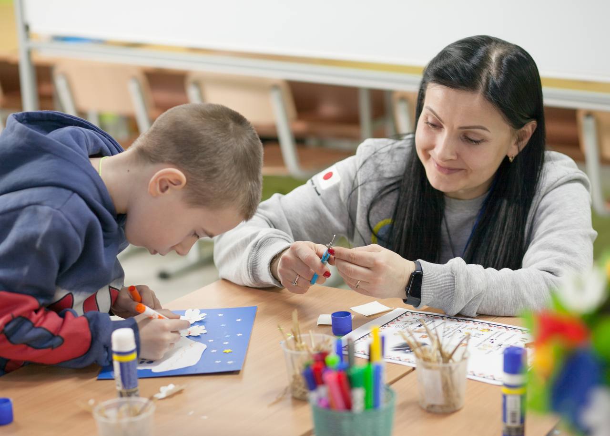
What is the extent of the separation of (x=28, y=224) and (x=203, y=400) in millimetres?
385

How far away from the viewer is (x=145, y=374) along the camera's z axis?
1.21m

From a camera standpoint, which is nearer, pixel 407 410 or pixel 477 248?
pixel 407 410

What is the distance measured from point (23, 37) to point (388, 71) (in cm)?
195

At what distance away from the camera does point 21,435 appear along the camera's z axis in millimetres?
1049

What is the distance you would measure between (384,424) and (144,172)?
0.63 m

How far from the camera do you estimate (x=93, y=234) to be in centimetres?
123

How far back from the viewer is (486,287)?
4.72 feet

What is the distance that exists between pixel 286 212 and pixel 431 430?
2.92ft

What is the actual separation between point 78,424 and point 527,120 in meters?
1.13

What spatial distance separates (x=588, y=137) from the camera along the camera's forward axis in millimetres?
2736

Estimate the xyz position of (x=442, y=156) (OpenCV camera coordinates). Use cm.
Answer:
(30, -13, 161)

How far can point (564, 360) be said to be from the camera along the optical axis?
2.15 ft

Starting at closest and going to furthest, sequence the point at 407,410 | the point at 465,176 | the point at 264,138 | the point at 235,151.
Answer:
the point at 407,410 → the point at 235,151 → the point at 465,176 → the point at 264,138

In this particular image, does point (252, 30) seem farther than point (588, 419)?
Yes

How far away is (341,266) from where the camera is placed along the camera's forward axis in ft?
4.72

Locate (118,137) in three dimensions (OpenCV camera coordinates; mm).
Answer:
(-1251, -543, 4965)

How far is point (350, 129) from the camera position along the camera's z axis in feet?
13.3

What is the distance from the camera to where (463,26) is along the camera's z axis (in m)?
2.67

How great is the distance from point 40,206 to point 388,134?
3046mm

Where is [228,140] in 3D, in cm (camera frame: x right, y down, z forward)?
(-13, -13, 128)

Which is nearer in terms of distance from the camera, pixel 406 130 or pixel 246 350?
pixel 246 350

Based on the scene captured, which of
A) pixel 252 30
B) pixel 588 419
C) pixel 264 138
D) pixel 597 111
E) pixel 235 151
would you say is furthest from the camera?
pixel 264 138
